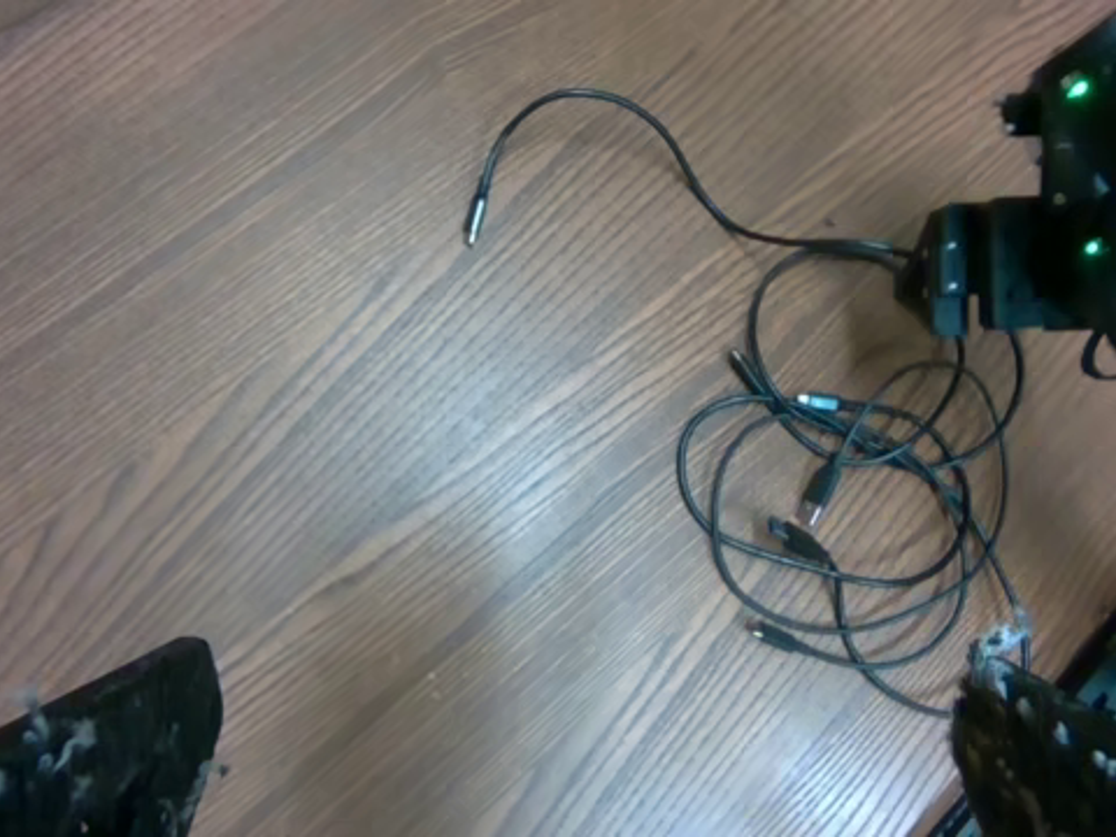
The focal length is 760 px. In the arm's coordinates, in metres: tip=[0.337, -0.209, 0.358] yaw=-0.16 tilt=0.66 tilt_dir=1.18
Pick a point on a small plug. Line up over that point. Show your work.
Small plug: pixel (480, 198)
Where the gripper would land: (483, 584)
Error right in the image: about -0.012 m
Error up in the image: about 0.240 m
Image right, in the arm's axes = (cos(yaw), sin(yaw)) = (cos(-0.16), sin(-0.16)) = (0.987, -0.159)
Image up, in the arm's axes = (-sin(yaw), cos(yaw)) = (0.159, 0.987)
Move = error right * image right + error up * image up = -0.012 * (0.987, -0.159) + 0.240 * (0.159, 0.987) = (0.026, 0.239) m
Goal = tip + move = (0.337, -0.209) + (0.026, 0.239) = (0.363, 0.030) m
Length of the move = sqrt(0.026^2 + 0.239^2) = 0.240 m
Lined up before the move (within 0.02 m)? 0.240 >= 0.02, so no
